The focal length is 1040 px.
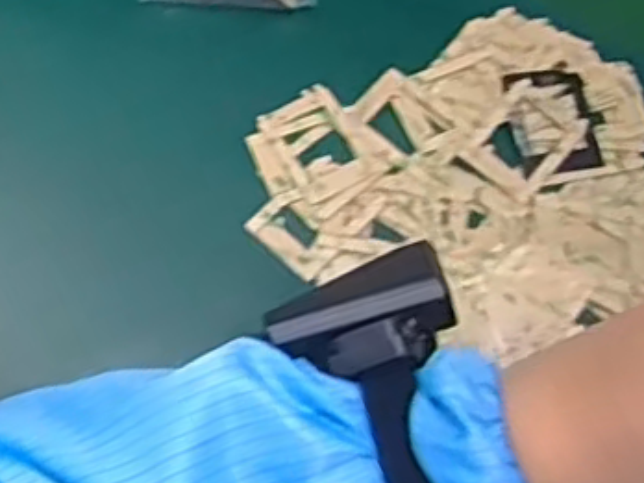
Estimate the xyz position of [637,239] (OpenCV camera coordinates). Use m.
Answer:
(0.142, 0.000, 0.499)

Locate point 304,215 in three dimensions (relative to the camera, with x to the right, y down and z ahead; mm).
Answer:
(-10, -12, 484)

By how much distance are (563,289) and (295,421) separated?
0.177 meters

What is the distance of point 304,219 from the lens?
1.584 feet

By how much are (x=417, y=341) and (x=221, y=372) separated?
0.073 m

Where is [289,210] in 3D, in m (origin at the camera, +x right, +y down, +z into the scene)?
(-0.016, -0.014, 0.484)

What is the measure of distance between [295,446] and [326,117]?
199 millimetres

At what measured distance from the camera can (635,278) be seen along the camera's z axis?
49.1cm

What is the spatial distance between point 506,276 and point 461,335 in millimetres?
37

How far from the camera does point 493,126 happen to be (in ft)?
1.676

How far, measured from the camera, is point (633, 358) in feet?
1.078

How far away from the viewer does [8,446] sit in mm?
355

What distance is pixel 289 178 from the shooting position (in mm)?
488

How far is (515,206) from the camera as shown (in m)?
0.497

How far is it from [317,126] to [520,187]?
0.099m

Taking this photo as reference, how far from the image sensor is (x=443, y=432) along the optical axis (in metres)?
0.349

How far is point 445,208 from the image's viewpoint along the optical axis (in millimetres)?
493
